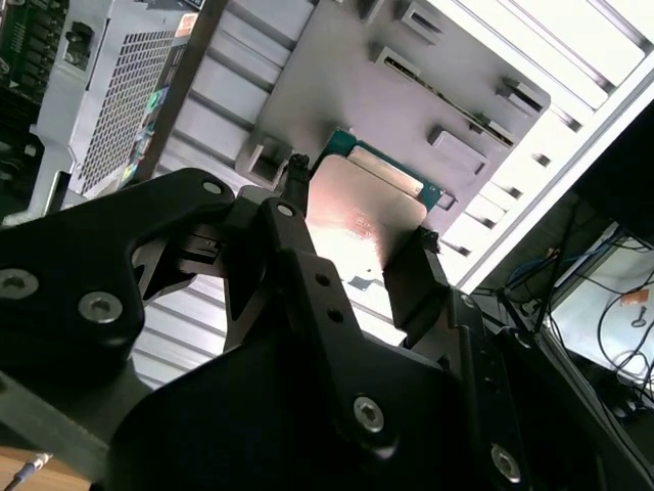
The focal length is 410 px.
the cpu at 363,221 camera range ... 0.144 meters
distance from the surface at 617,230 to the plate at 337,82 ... 1.097 meters
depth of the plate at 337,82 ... 0.348 meters
